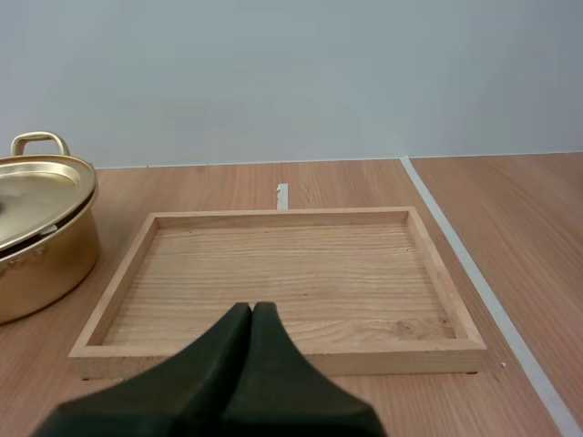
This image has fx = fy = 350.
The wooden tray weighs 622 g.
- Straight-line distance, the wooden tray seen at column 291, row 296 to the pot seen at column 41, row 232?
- 18.3 centimeters
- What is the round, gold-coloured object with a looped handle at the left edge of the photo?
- A pot with a lid
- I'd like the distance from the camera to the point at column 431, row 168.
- 45.0 centimeters
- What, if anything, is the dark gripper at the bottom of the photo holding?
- The gripper doesn't appear to be holding anything.
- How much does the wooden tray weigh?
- 622 g
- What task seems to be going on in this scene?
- It's unclear, but it may involve moving something between the pot and the empty tray.
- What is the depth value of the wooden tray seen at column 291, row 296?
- 27.1 centimeters
